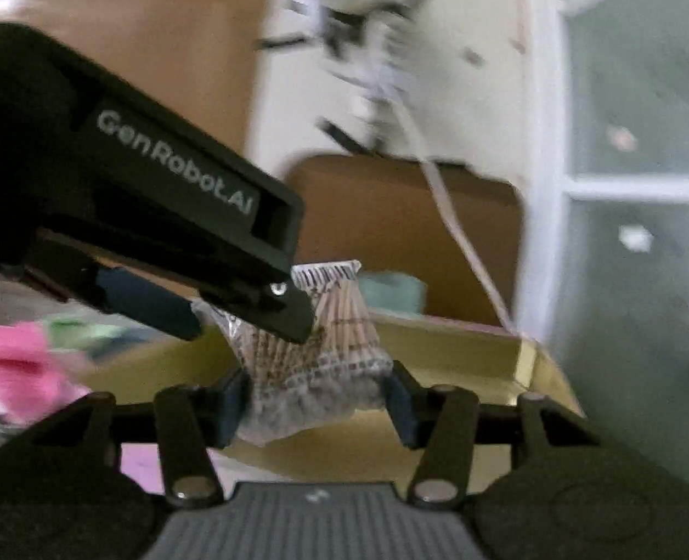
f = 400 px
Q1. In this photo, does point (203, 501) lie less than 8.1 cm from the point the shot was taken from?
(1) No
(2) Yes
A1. 2

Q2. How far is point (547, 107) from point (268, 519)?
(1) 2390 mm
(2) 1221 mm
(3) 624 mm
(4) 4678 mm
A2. 3

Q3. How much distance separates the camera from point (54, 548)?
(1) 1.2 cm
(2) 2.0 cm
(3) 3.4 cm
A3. 3

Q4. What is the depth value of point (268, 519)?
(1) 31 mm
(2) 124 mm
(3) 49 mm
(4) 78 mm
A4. 3

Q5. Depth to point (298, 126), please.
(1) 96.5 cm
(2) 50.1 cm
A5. 2

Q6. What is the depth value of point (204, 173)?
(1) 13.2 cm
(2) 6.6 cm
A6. 2

